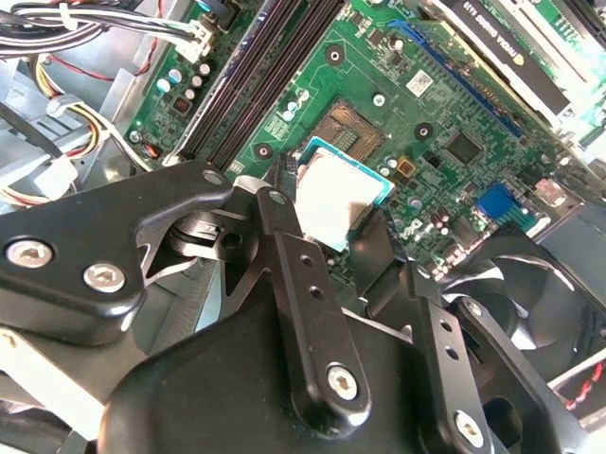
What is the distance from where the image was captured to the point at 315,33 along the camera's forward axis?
213 mm

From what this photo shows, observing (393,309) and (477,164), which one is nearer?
(393,309)

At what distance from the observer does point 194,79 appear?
0.22 m

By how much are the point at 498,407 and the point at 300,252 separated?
0.229ft

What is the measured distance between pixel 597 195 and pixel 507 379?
168 mm

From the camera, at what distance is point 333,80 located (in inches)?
9.04

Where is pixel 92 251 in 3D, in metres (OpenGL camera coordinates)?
(-0.039, -0.005, -0.069)

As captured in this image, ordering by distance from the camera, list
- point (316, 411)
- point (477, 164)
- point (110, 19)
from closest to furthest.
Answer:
1. point (316, 411)
2. point (110, 19)
3. point (477, 164)

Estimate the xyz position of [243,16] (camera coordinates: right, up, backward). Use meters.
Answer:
(-0.033, 0.118, -0.211)

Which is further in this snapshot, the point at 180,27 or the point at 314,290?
the point at 180,27

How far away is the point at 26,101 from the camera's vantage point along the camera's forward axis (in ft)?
0.71

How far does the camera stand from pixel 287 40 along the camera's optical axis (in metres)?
0.22

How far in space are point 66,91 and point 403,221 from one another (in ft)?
0.82

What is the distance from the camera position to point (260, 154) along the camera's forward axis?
9.98 inches

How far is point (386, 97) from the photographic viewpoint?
0.23 meters

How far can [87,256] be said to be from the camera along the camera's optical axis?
0.220 feet

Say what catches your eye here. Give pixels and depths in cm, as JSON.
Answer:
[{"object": "cpu", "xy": [332, 191], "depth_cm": 15.1}]

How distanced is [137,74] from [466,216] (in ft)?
0.80
